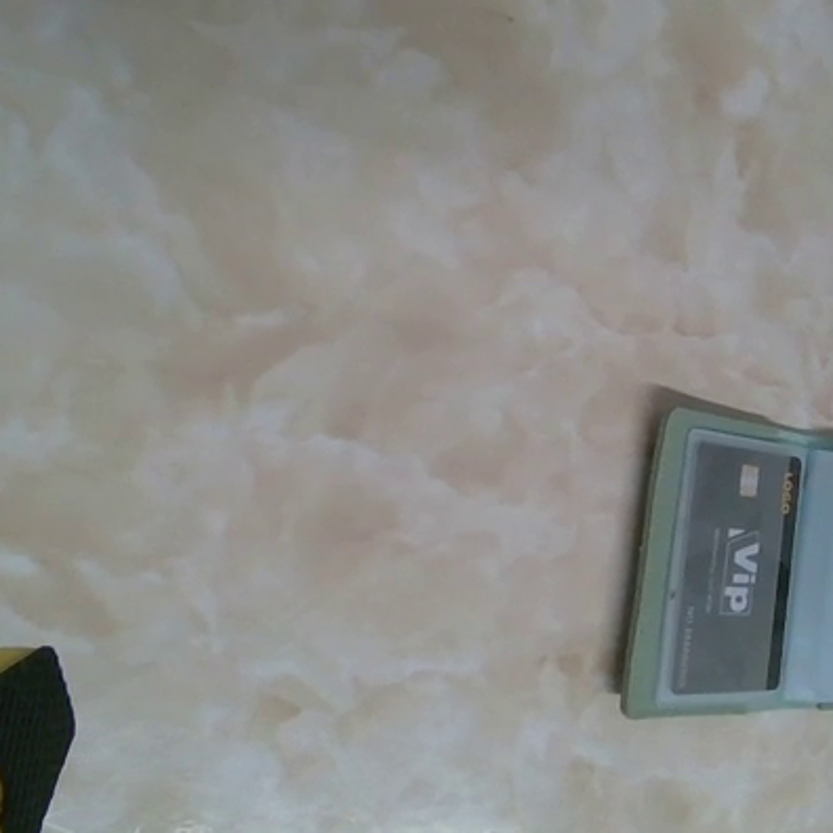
How far is the dark grey credit card displaced sideways from the gripper fingers? Give it in inches. Leave out the unit. Count right as positive.
=> 3.7
